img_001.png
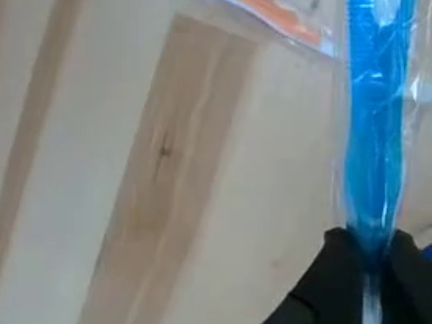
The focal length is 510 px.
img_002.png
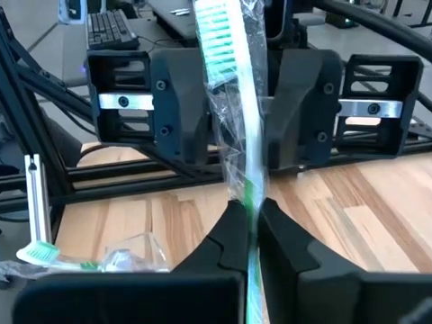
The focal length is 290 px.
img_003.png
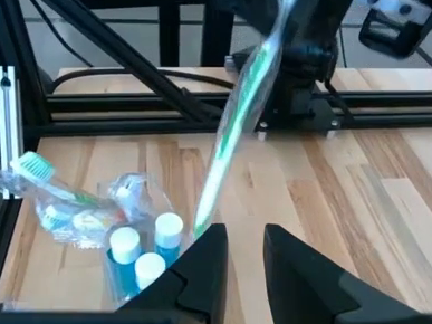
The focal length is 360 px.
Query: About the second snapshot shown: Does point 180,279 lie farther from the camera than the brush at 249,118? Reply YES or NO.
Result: NO.
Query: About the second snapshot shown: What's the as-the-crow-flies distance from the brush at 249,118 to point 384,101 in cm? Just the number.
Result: 10.1
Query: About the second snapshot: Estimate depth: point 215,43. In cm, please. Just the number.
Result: 9.7
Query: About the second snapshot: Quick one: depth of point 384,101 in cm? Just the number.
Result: 15.5
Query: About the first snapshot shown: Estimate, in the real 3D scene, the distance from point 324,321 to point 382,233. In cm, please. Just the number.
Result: 3.0
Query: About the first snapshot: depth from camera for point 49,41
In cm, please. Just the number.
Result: 21.1
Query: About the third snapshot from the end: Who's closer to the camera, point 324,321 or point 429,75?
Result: point 324,321
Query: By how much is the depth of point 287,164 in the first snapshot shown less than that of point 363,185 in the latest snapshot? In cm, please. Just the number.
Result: 23.7
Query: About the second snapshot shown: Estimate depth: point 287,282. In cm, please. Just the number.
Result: 6.5
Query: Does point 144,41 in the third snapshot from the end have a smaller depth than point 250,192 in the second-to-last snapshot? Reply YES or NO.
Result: NO.
